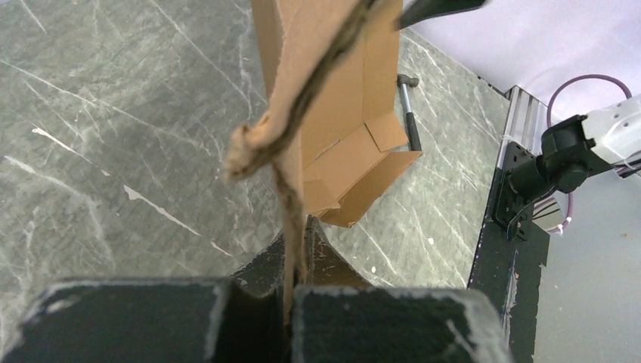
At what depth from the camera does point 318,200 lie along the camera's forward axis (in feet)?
1.34

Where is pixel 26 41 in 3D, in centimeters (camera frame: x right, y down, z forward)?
(-35.4, -17.2, 39.0)

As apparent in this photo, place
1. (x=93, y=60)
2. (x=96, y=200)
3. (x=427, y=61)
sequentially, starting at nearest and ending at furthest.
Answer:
(x=96, y=200) < (x=93, y=60) < (x=427, y=61)

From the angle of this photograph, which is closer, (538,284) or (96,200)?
(96,200)

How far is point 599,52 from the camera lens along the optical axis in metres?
0.62

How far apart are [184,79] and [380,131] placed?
0.949ft

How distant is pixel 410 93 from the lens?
596 millimetres

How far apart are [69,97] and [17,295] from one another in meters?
0.22

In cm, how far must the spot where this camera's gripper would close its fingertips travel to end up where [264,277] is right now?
7.1

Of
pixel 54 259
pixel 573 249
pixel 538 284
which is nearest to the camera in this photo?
pixel 54 259

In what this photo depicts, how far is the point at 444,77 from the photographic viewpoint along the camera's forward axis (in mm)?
655

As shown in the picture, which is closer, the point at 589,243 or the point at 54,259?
the point at 54,259

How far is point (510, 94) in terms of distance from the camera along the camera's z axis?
0.72m

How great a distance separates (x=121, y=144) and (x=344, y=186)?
0.908 feet

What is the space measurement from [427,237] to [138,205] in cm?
37.3

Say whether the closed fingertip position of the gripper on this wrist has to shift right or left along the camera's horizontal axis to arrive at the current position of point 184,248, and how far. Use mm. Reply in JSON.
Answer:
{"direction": "left", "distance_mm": 139}

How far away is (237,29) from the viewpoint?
20.40 inches

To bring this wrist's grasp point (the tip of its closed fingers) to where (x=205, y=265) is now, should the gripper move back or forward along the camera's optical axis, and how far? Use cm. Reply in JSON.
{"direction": "forward", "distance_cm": 20.1}

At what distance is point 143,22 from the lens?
0.46 metres

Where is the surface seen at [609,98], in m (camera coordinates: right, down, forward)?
(0.604, -0.177, 0.672)

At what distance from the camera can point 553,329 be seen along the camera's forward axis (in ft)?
1.54

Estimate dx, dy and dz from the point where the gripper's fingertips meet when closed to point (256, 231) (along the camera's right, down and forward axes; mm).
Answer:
(-68, 39, 237)

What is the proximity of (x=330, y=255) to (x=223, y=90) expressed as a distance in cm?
41.6

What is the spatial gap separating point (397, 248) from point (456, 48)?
504 millimetres

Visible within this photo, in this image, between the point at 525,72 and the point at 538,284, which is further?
the point at 525,72

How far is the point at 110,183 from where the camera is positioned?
354 millimetres

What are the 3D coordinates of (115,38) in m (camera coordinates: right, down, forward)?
(-0.275, -0.195, 0.434)
